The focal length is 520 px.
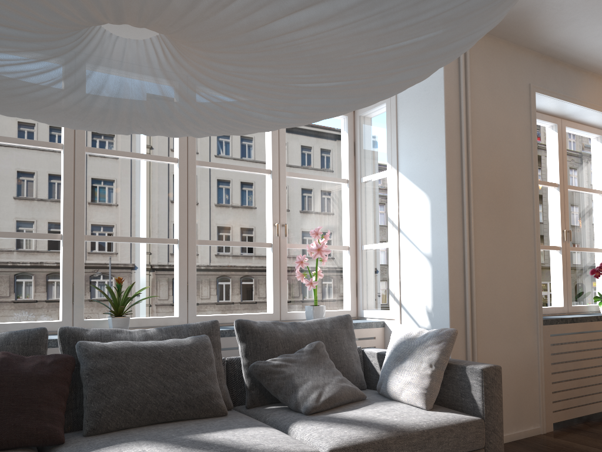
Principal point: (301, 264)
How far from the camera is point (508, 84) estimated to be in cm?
371

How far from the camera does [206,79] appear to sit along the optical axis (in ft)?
3.33

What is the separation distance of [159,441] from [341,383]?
1.04m

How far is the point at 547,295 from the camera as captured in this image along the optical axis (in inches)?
1809

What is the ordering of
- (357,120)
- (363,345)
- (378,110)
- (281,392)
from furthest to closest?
(378,110)
(357,120)
(363,345)
(281,392)

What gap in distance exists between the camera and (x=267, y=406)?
9.05 feet

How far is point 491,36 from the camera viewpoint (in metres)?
3.60

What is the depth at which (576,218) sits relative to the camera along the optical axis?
4727 centimetres

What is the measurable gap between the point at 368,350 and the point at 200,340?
121 cm

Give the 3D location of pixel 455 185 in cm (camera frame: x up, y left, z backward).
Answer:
(52, -100, -337)

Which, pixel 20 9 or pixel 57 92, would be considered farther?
pixel 57 92

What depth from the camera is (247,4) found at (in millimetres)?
726

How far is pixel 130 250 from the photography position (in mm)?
54210

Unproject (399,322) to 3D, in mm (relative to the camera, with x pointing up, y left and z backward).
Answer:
(-404, -697, -3679)

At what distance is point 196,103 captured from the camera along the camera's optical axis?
1.12m

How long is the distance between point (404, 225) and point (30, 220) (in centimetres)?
5631

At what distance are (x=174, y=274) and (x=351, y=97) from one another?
34.6 m

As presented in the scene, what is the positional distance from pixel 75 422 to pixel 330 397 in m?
1.20

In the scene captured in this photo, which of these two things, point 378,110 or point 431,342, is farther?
point 378,110

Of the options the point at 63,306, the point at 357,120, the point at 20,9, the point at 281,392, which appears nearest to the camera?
the point at 20,9

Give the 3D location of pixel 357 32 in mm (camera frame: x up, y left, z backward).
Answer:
(369, -90, -825)

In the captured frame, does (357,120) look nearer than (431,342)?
No

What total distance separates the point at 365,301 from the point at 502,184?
1365cm
